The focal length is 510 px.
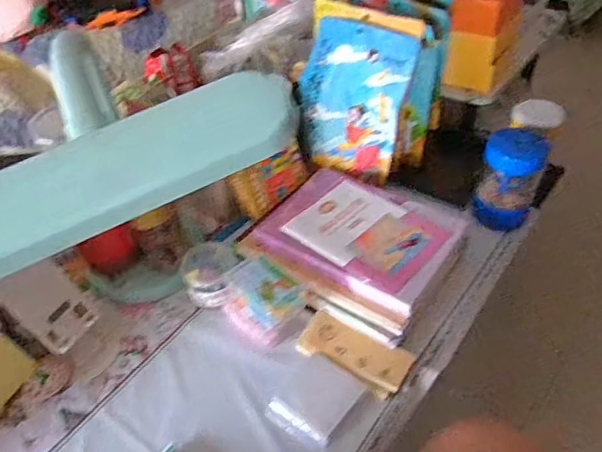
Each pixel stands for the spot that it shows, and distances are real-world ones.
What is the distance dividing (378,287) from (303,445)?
0.196m

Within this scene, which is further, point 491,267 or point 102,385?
point 491,267

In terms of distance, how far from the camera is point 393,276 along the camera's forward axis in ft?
1.995

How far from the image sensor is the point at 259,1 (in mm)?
1019

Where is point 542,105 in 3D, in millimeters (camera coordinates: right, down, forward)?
(335, -167, 718)

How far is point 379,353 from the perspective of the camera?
576mm

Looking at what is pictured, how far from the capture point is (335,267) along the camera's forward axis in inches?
24.69

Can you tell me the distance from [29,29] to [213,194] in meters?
0.997

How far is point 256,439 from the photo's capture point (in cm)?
53.5

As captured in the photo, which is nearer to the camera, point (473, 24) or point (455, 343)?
point (455, 343)

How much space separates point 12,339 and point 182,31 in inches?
45.45

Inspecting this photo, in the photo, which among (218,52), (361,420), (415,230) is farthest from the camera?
(218,52)

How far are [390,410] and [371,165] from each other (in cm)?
36.3

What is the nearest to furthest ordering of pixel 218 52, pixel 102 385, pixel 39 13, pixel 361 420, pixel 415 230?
pixel 361 420, pixel 102 385, pixel 415 230, pixel 218 52, pixel 39 13

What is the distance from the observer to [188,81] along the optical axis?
92.5 cm

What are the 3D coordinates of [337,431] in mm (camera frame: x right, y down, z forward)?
(38, 216, 527)

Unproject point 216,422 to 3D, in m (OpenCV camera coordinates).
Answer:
(-0.093, 0.217, 0.551)

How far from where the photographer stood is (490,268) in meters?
0.667

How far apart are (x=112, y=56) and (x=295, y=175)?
86.7cm

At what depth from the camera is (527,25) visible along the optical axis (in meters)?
1.096

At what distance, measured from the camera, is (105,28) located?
1341 mm

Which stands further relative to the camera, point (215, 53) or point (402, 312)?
point (215, 53)

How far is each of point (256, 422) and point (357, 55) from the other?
1.604 feet
